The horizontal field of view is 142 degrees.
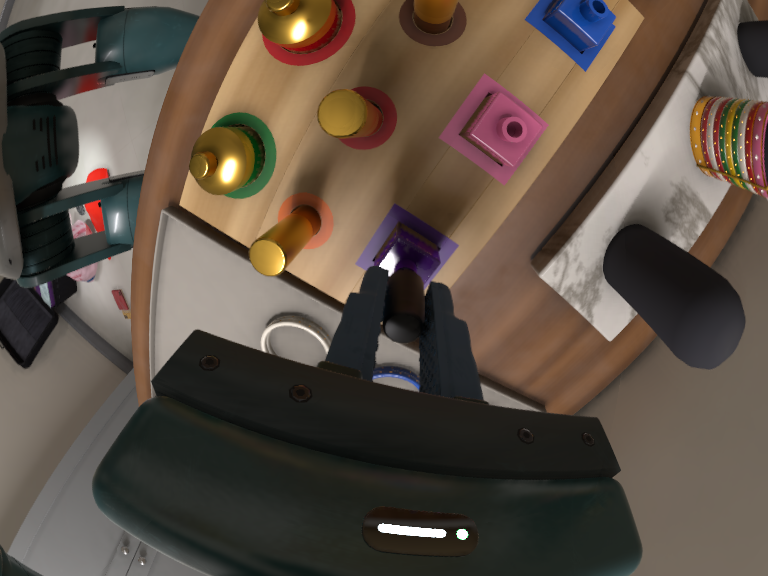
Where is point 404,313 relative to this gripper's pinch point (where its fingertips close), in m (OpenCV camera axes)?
(-0.002, 0.008, -0.031)

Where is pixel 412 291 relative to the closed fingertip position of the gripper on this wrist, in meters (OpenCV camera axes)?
(0.002, 0.000, -0.018)

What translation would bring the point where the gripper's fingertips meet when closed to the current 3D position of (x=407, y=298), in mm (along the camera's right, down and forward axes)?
(0, 3, -23)

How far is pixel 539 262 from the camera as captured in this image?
20.2cm

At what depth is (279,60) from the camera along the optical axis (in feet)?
0.461

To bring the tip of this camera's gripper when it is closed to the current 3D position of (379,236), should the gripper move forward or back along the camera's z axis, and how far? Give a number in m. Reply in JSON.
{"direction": "forward", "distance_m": 0.038}

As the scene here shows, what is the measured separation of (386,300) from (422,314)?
18mm

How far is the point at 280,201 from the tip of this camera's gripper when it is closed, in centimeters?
10.0

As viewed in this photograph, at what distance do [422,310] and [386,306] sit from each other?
1.5 centimetres

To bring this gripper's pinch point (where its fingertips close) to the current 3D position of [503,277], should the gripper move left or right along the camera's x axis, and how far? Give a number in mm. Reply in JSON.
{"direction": "right", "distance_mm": 82}

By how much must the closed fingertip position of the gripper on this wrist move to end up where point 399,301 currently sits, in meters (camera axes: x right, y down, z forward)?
(-0.004, 0.004, -0.025)

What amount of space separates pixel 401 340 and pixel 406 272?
1.43 inches

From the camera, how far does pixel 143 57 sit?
0.239m

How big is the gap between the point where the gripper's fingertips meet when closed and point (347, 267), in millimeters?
63

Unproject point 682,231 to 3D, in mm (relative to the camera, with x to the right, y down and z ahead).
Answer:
(240, -45, 162)

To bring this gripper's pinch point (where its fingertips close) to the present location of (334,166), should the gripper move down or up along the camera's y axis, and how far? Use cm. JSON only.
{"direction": "up", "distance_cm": 7.4}

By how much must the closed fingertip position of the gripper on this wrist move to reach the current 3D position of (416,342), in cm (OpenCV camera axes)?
(1.7, 4.4, 10.6)

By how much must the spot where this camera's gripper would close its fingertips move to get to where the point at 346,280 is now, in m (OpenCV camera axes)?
(-0.035, -0.007, 0.055)

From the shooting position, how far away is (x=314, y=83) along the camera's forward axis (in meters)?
0.148

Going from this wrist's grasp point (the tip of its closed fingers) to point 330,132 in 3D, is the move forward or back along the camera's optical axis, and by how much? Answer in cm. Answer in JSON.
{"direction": "back", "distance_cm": 4.3}
